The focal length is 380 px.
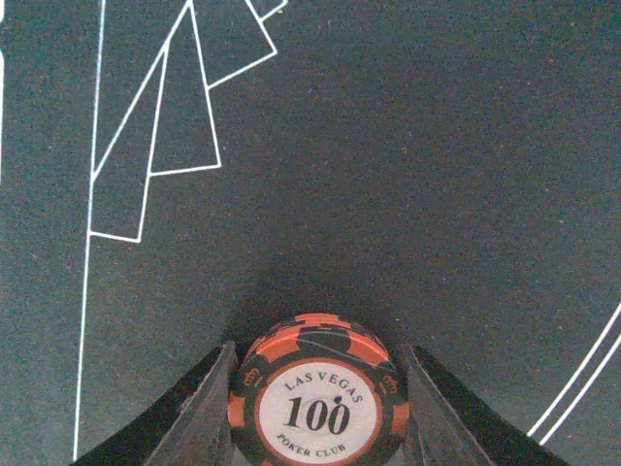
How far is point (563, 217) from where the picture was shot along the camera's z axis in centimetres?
9.9

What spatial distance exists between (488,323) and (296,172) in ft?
0.213

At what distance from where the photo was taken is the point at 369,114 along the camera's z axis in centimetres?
9.0

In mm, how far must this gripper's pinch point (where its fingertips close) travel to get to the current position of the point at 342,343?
17

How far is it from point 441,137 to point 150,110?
0.069m

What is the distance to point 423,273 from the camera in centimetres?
9.7

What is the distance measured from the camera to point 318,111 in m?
0.089

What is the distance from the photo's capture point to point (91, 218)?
88mm

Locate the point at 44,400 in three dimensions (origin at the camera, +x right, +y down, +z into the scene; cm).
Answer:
(-6.5, 4.1, 9.3)

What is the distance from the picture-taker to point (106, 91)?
84 mm

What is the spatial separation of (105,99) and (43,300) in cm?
4.9

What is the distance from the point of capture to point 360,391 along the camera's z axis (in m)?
0.084

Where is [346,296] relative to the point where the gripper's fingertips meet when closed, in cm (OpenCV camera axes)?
(0.7, -1.8, 0.1)

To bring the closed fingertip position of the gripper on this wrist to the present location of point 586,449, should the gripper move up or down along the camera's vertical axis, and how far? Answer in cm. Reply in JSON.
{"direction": "down", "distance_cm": 2.9}

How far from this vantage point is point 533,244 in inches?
3.89

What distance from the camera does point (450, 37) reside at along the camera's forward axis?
8.9 centimetres

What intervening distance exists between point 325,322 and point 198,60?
2.60 inches

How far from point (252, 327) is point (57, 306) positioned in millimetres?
47

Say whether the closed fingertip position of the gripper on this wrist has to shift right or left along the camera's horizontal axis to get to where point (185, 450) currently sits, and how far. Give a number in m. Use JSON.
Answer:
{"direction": "left", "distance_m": 0.022}

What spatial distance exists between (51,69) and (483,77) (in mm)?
99

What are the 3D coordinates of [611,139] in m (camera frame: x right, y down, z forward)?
(0.079, -0.024, 0.097)

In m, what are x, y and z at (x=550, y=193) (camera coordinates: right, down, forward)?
(0.063, -0.011, 0.097)
